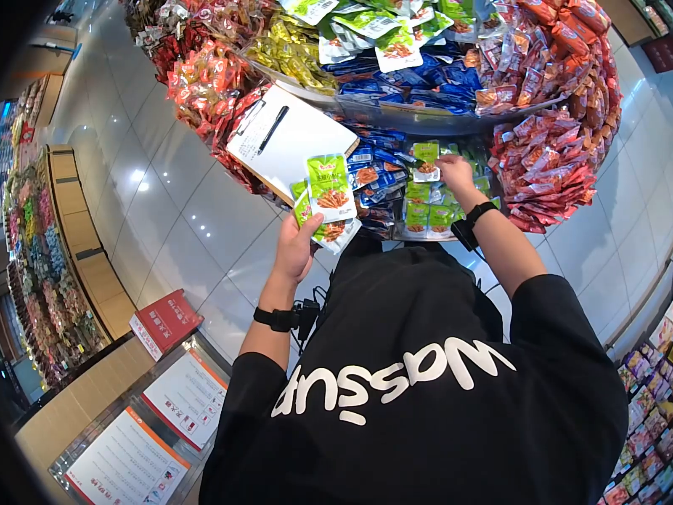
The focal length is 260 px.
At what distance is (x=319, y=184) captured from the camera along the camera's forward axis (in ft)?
1.272

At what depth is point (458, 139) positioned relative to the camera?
0.592 metres

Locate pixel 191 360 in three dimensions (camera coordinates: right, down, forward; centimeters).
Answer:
(-110.2, 79.2, 159.5)

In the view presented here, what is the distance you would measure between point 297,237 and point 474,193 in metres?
0.337

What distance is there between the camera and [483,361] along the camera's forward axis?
204mm

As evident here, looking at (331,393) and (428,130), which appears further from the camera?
(428,130)

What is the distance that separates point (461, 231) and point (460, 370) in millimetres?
342

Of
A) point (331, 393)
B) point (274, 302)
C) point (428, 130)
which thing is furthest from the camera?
point (428, 130)

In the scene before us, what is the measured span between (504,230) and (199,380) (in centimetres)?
201.3

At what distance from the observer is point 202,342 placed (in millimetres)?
1852

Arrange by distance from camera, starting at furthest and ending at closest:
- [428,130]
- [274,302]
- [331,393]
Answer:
[428,130] > [274,302] > [331,393]

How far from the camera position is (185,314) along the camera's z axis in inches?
65.34

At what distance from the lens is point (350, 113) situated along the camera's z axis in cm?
57.7

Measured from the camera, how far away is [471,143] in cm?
58.1

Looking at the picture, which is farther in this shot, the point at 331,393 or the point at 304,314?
the point at 304,314

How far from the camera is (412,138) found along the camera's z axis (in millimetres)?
618

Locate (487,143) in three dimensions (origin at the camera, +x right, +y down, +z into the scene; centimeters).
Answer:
(39.4, -29.2, 56.2)

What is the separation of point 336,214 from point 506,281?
0.294 meters

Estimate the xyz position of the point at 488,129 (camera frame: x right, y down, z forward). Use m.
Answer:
(0.383, -0.320, 0.528)

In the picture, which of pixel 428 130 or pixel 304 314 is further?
pixel 428 130

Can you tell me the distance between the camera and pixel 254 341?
1.252 feet

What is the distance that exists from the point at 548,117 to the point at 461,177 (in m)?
0.294

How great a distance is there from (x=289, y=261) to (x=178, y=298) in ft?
5.848
